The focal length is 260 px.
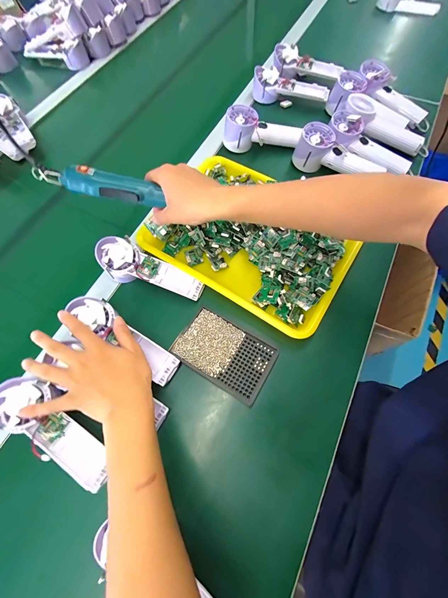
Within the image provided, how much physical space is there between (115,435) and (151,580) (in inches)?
4.54

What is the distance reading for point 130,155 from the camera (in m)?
1.145

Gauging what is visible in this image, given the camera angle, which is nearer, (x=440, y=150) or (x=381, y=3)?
(x=381, y=3)

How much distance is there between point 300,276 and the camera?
39.9 cm

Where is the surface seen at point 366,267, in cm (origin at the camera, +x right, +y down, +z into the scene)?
(23.8, -5.2, 43.7)

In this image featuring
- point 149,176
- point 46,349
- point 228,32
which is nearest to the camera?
point 46,349

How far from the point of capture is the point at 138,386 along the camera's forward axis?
306 mm

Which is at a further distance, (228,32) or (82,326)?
(228,32)

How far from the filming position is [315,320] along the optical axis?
0.399m

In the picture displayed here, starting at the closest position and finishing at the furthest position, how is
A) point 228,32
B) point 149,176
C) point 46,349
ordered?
point 46,349
point 149,176
point 228,32

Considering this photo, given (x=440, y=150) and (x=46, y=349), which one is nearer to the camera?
(x=46, y=349)

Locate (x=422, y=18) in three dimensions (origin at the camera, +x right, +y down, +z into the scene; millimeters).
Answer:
(551, -779, 726)

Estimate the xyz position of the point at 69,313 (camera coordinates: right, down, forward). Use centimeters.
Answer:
(-21.6, 2.1, 36.6)

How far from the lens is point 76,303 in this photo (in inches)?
14.82

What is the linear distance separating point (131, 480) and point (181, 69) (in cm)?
137.2

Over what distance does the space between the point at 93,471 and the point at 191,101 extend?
1433 millimetres

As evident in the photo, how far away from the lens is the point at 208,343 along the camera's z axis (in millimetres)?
379

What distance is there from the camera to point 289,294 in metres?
0.418

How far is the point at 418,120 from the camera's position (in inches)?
21.83

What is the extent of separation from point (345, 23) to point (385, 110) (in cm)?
54.3

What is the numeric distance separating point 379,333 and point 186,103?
1252 millimetres

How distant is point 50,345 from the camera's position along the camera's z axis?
0.332 meters

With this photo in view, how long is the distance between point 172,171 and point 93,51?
671 millimetres
